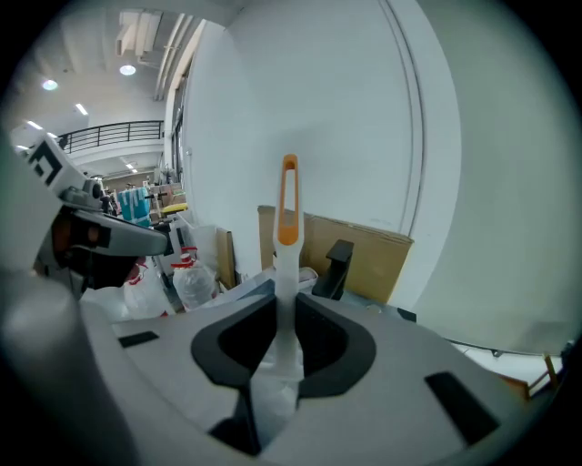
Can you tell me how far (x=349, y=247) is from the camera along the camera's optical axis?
31.0 centimetres

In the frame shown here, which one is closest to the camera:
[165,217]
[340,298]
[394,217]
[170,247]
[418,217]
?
[418,217]

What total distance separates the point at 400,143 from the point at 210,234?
1205 millimetres

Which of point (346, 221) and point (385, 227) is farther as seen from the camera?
point (346, 221)

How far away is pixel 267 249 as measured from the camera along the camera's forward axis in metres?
0.668

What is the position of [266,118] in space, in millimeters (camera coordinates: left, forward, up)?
(103, 494, 478)

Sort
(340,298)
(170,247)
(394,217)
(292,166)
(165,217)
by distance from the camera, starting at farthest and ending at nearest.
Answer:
1. (165,217)
2. (170,247)
3. (340,298)
4. (394,217)
5. (292,166)

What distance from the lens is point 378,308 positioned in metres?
0.320

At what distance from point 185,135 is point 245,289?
2159mm

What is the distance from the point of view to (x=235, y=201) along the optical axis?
30.82 inches

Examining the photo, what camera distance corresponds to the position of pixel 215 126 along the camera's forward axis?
78.7 centimetres

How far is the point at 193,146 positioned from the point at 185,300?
1479mm

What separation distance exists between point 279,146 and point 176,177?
4.245 m

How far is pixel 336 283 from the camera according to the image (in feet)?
0.899

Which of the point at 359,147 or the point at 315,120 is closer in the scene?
the point at 359,147

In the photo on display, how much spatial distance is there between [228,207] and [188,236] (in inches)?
24.07

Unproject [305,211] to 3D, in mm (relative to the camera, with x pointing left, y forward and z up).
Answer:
(-52, 492, 65)

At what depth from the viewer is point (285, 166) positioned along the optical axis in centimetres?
15.8

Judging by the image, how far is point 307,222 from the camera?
1.550ft

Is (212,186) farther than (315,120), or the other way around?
(212,186)

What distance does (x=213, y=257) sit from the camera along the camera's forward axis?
1054 millimetres

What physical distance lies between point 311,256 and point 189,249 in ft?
2.483

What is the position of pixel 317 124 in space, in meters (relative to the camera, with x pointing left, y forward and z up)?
(-0.088, 0.379, 0.343)
